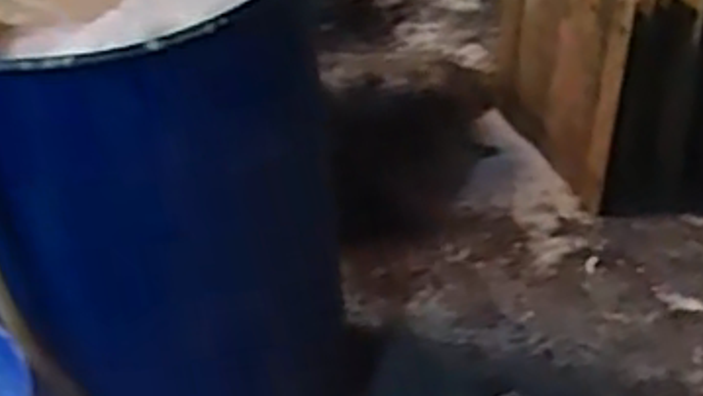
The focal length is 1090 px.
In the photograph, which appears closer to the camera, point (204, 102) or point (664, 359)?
point (204, 102)

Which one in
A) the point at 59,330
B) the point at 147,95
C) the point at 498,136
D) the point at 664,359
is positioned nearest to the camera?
the point at 147,95

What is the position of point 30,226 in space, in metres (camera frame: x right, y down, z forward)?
(-0.405, 0.035, 1.451)

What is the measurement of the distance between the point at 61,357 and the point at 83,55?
479 millimetres

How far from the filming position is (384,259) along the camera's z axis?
221.3 centimetres

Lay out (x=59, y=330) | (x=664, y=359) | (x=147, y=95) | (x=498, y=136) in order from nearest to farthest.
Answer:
(x=147, y=95), (x=59, y=330), (x=664, y=359), (x=498, y=136)

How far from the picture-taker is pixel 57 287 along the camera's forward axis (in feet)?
5.019

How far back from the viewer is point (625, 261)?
7.342 ft

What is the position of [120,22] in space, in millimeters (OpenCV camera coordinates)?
(-265, -203, 1298)

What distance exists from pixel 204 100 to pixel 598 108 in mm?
1173

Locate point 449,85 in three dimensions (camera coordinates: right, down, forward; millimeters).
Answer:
(261, -300, 2893)

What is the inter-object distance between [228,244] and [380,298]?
1.675 feet

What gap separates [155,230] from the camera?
161.2 cm

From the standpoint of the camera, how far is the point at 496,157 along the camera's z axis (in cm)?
252.7

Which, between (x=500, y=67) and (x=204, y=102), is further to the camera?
(x=500, y=67)

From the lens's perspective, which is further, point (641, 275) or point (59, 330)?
point (641, 275)

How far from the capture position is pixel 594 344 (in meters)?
2.093

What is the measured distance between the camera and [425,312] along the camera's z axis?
222.6 centimetres

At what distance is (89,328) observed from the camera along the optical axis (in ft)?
5.335

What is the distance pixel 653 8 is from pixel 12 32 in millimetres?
1389

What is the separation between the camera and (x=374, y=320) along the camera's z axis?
225.5 centimetres

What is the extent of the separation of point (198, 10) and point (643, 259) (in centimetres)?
124.4

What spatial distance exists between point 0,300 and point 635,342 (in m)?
1.178
